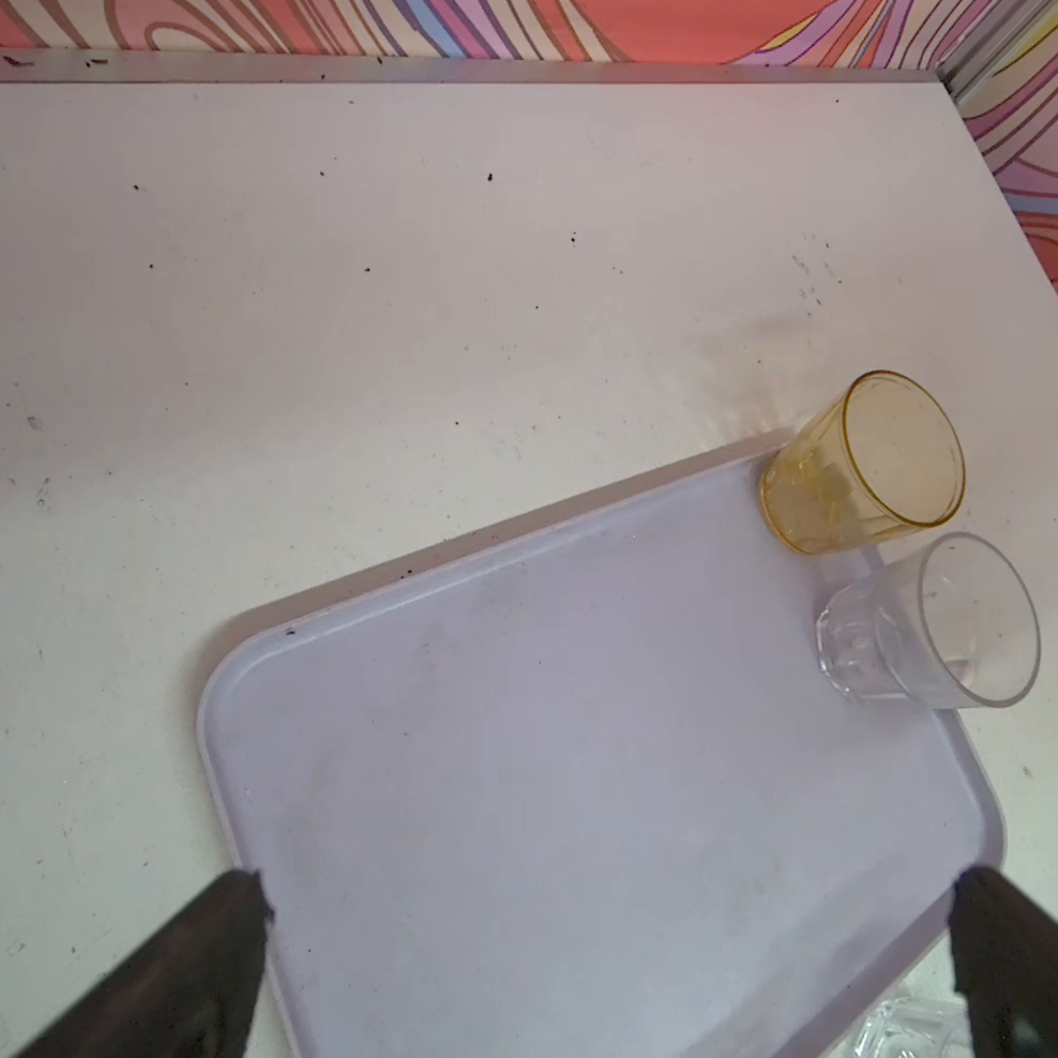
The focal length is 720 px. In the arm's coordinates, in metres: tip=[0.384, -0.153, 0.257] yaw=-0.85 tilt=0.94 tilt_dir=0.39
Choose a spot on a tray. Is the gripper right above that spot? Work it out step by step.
Tray: at (613, 859)
Spot straight below the gripper: (363, 863)
Offset right in the image ≈ 0.114 m
Offset up in the image ≈ 0.000 m
Image right, in the arm's axes = (cos(yaw), sin(yaw)) = (cos(-0.85), sin(-0.85)) = (0.660, -0.751)
Image up, in the arm's axes = (-sin(yaw), cos(yaw)) = (0.751, 0.660)
Move = offset right × image right + offset up × image up = 0.114 × (0.660, -0.751) + 0.000 × (0.751, 0.660) = (0.075, -0.086) m
Goal = tip + move = (0.384, -0.153) + (0.075, -0.086) = (0.459, -0.239) m
Distance to move = √(0.075² + (-0.086)²) = 0.114 m
Lined up (within 0.02 m)? 0.114 ≥ 0.02, so no
